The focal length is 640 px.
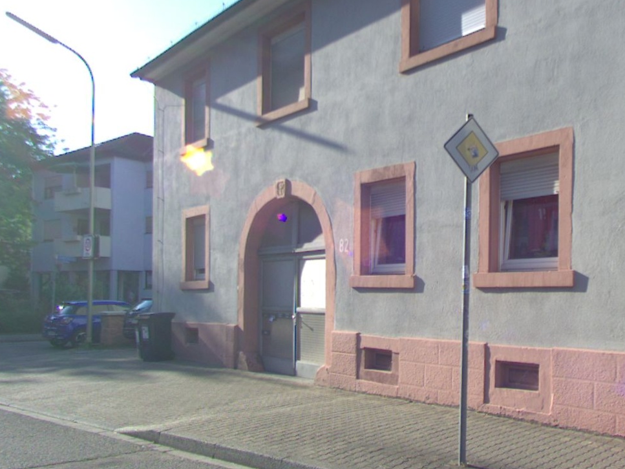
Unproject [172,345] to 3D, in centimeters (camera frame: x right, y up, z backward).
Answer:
(-312, -250, -1534)

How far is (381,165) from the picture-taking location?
952 centimetres

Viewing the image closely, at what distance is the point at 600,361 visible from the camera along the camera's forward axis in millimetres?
6150

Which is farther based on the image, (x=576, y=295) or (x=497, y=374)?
(x=497, y=374)

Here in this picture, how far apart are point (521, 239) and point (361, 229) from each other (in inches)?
105

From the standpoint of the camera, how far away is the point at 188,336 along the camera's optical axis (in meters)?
14.9

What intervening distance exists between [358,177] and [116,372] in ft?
21.8

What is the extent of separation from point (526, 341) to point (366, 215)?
11.7 ft

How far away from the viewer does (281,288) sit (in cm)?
1241

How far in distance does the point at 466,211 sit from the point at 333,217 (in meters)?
2.87

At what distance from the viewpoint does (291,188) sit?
1161cm

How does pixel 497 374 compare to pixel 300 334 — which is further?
pixel 300 334

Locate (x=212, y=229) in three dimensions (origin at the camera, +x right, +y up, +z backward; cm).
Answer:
(-201, 8, -1403)

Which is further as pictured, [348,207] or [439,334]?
[348,207]

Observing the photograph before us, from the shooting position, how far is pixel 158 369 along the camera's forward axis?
522 inches

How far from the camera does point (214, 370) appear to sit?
12.8m

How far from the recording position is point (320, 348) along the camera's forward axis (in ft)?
36.4

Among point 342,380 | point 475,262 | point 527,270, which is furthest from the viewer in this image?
point 342,380

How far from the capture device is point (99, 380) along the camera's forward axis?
12147 mm

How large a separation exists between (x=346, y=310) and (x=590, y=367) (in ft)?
14.4

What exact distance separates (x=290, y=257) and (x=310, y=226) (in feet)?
2.66

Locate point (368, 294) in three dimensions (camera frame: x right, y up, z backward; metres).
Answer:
(0.85, -0.87, -9.58)

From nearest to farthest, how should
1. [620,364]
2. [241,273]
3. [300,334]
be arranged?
[620,364], [300,334], [241,273]
